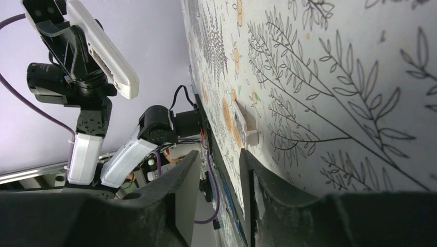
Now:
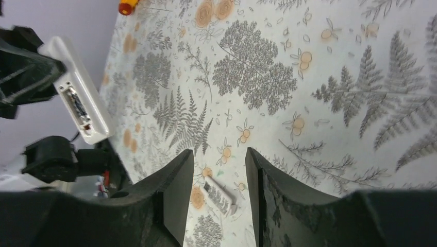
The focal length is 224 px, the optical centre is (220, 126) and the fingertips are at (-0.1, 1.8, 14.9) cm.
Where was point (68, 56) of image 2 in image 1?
[80, 18]
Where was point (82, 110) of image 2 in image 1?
[109, 66]
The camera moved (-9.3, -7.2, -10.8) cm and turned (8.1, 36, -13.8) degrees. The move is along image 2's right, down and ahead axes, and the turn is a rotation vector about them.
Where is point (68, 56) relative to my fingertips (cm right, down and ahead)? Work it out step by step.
Same point in image 1: (80, 18)
Lens distortion: small
With the camera's turn undone = (80, 18) rotated by (-8.1, -36, 13.8) degrees = (-189, -108)
Disparity in x = -189 - 68 = -257 px
Pixels from centre = -189 - 220 = -409 px
Depth = (focal length * move right - pixels from centre * move ahead) / disparity = (224 * (-9.3) - (-409) * (-10.8)) / (-257) = (-2083.2 - 4417.2) / (-257) = -6500.4 / (-257) = 25.3 cm
Right of the camera ≈ -17.4 cm
Down from the camera ≈ -7.9 cm
Offset = (right, down, depth) - fingertips = (-17.4, -7.9, 25.3) - (-0.1, 1.8, 14.9) = (-17.3, -9.7, 10.4) cm
Between the fingers? no
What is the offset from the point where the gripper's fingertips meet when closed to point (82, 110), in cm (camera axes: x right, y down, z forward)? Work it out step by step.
Same point in image 1: (109, 66)
Lens distortion: small
With the camera's turn undone = (109, 66) rotated by (-8.1, -36, 13.8) degrees = (-144, -3)
Disparity in x = -144 - 82 = -226 px
Pixels from centre = -144 - 220 = -364 px
Depth = (focal length * move right - pixels from centre * move ahead) / disparity = (224 * (-9.3) - (-364) * (-10.8)) / (-226) = (-2083.2 - 3931.2) / (-226) = -6014.4 / (-226) = 26.6 cm
Right of the camera ≈ -16.6 cm
Down from the camera ≈ -1.8 cm
Offset = (right, down, depth) - fingertips = (-16.6, -1.8, 26.6) - (-0.1, 1.8, 14.9) = (-16.5, -3.6, 11.7) cm
Between the fingers? no
